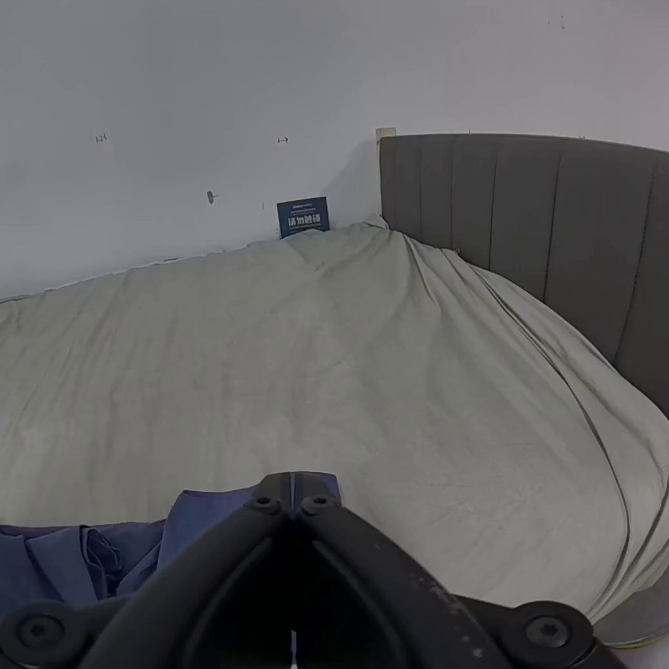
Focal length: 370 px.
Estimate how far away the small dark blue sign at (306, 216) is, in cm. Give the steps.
Actual span ≈ 17.6 cm
Edge pixels: (278, 220), (328, 214)
Span in the image = √((328 − 278)² + (220 − 214)²) = 50 px
Depth = focal length × actual span ÷ span in the image = 370 × 17.6 ÷ 50 = 130.2 cm
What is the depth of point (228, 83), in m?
1.02
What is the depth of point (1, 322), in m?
0.83
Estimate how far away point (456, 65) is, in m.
1.09
